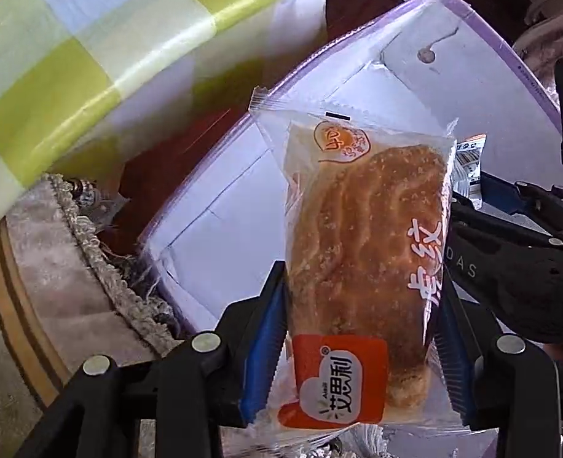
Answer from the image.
How far into the scene is pixel (393, 78), counting from the camera? [cm]
Answer: 34.8 cm
How do pixel (490, 423) and pixel (370, 276) compare, which is closer to the camera?
Answer: pixel (490, 423)
farther from camera: pixel (205, 257) or pixel (254, 10)?
Answer: pixel (205, 257)
Let me know the depth of pixel (275, 130). [cm]
Answer: 12.6 cm
What's the range from the camera to pixel (208, 192)? [cm]
Answer: 25.5 cm
How far does pixel (490, 423) sit from pixel (370, 276)? [cm]
Answer: 4.9 cm
